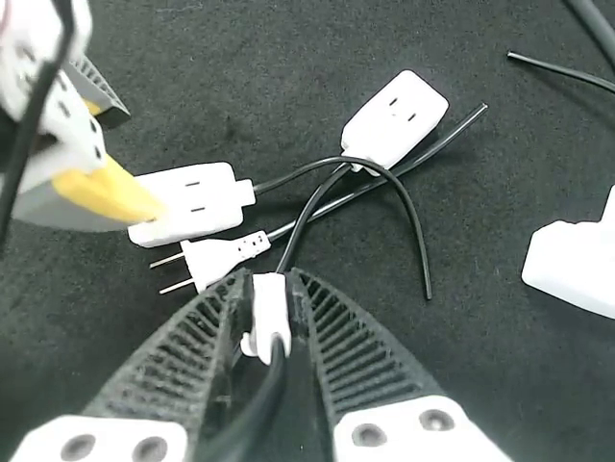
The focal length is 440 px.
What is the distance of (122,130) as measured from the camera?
219mm

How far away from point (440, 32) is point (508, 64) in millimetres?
43

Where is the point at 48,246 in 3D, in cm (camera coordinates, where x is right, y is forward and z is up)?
(-11.4, 19.8, -1.0)

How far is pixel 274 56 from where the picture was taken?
239 mm

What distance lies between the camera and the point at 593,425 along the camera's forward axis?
190 millimetres

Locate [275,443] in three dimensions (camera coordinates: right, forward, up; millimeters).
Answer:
(-11, 178, -89)

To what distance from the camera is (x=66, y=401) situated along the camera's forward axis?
0.18 meters

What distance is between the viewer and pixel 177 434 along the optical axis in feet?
0.24

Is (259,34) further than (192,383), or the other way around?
(259,34)

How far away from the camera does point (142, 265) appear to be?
0.20m

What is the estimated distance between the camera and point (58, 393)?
0.590 ft

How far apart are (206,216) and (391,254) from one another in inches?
3.48

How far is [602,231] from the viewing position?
18.6 centimetres

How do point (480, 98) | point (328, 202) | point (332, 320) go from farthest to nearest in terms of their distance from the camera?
1. point (480, 98)
2. point (328, 202)
3. point (332, 320)

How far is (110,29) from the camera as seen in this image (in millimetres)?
237

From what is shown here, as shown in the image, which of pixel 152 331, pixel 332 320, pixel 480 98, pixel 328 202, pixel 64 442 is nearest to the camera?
pixel 64 442

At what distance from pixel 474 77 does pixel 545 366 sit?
153 mm

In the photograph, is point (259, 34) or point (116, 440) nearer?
point (116, 440)

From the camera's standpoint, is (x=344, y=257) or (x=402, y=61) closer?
(x=344, y=257)

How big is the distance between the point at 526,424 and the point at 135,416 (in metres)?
0.17

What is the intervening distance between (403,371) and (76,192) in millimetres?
94

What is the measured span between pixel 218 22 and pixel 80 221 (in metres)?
0.16

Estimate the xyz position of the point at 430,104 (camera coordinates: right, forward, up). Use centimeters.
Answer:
(6.2, 21.0, 5.7)
